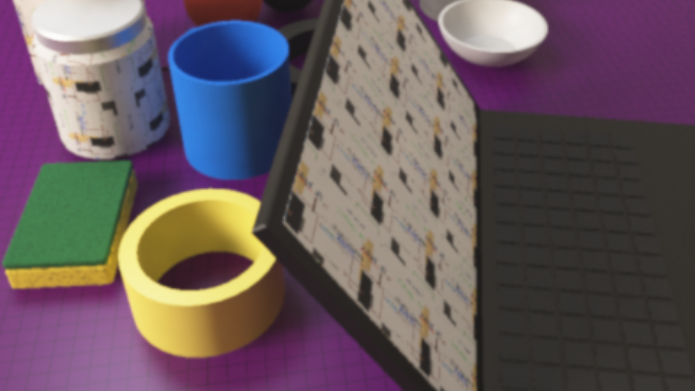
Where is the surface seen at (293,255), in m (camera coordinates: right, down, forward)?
(-0.022, 0.025, 0.323)

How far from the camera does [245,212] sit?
50.1 cm

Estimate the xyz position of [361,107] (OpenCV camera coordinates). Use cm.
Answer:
(0.8, -4.9, 43.0)

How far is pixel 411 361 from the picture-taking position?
1.242 ft

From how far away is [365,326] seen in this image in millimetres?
353

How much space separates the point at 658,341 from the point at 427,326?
15.6 cm

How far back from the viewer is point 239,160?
0.578 metres

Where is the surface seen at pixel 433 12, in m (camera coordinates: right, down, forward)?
(0.087, -0.185, 0.763)

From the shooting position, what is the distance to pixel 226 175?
1.931 ft

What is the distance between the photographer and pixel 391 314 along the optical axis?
37.7 centimetres

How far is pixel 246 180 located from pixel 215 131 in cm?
5.0

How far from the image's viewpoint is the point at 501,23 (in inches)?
29.00

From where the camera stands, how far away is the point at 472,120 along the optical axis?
604 mm

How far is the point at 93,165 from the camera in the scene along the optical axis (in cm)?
56.7
